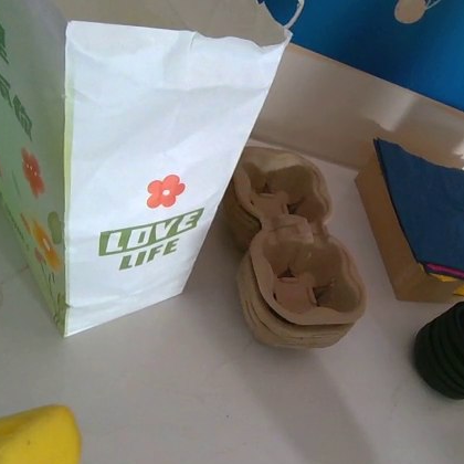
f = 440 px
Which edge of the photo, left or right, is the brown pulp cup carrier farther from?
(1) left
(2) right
1
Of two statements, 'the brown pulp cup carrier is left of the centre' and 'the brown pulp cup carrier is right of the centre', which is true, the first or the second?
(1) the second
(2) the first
1
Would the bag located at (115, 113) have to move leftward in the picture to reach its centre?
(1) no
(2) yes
1
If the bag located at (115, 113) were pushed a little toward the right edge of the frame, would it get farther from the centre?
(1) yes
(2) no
2
